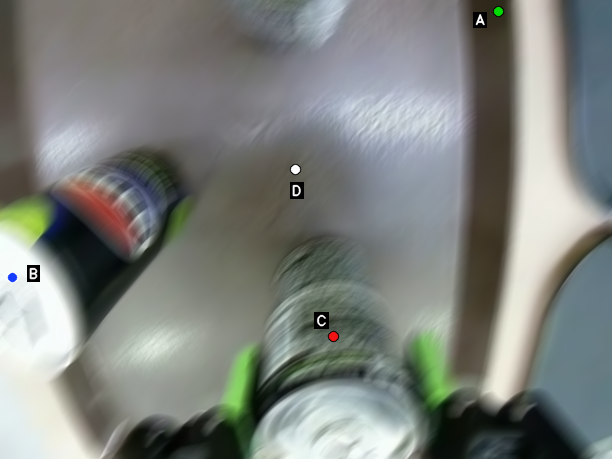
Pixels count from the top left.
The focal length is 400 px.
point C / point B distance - 100 millimeters
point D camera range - 202 millimeters
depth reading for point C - 122 millimeters
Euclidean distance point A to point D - 131 millimeters
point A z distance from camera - 160 millimeters
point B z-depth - 94 millimeters
